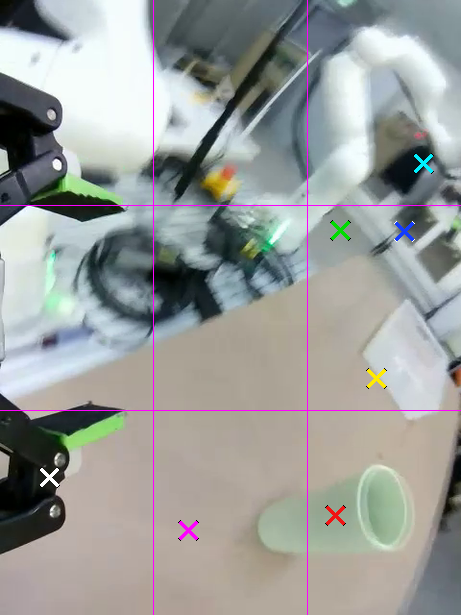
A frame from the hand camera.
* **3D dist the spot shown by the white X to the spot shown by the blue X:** 13.9 feet
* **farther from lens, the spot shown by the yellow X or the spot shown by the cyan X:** The spot shown by the cyan X
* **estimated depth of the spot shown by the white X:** 0.3 feet
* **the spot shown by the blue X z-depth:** 11.8 feet
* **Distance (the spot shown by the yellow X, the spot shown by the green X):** 10.3 feet
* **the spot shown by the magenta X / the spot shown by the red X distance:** 0.5 feet
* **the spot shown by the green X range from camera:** 11.5 feet
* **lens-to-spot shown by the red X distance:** 0.9 feet
